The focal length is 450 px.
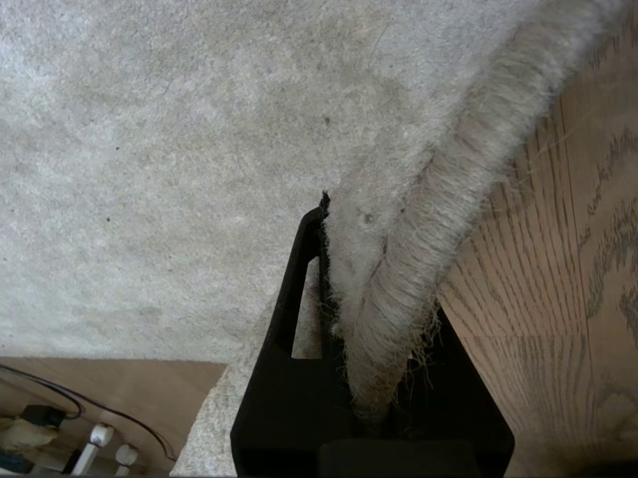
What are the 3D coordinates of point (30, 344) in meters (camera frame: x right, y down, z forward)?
(-0.459, 0.167, 0.699)

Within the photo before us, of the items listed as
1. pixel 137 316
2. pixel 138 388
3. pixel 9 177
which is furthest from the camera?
pixel 138 388

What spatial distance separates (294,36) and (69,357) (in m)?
0.686

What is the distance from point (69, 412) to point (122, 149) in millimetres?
987

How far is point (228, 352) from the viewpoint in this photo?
1.746 ft

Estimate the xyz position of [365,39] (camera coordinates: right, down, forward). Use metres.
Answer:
(0.021, -0.095, 0.217)

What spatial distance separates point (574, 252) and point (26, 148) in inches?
15.65

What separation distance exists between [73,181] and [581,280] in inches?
15.14

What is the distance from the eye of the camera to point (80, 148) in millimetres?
322

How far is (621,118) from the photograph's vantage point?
0.225 m

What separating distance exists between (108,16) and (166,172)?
108mm

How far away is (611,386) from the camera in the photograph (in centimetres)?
39.9

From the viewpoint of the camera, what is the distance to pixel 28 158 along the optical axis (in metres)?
0.347

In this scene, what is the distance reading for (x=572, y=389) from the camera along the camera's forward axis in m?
0.419

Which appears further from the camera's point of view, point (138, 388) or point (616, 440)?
point (138, 388)

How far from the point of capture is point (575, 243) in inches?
11.38

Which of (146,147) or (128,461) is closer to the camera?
(146,147)

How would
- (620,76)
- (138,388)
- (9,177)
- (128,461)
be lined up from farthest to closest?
1. (128,461)
2. (138,388)
3. (9,177)
4. (620,76)

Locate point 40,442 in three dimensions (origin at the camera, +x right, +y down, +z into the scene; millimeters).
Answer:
(-780, 571, 1227)

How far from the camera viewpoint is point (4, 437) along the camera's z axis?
123.8cm

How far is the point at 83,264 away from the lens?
1.490 ft

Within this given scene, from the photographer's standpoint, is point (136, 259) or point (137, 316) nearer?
point (136, 259)

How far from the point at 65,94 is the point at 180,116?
7.9 centimetres
